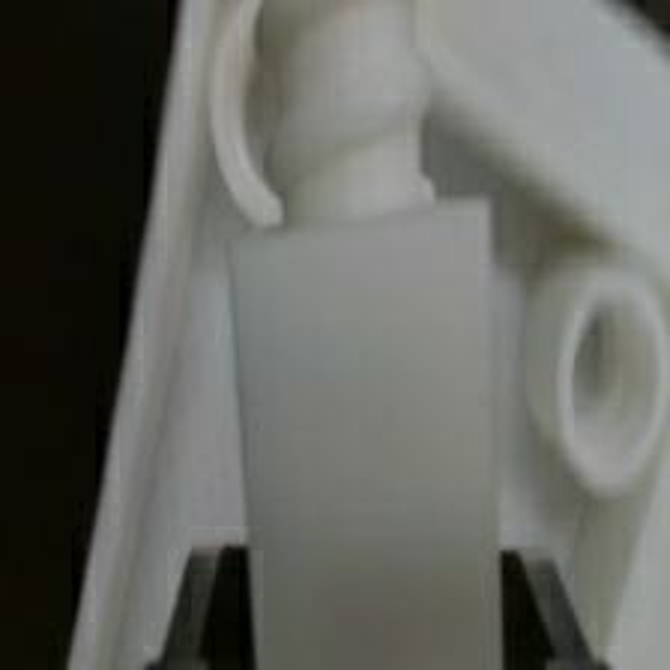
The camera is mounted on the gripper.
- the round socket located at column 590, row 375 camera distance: 6.7 inches
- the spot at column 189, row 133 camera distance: 6.0 inches
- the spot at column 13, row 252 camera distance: 6.2 inches
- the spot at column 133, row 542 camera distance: 6.5 inches
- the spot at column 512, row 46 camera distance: 6.0 inches
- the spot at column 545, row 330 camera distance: 6.3 inches
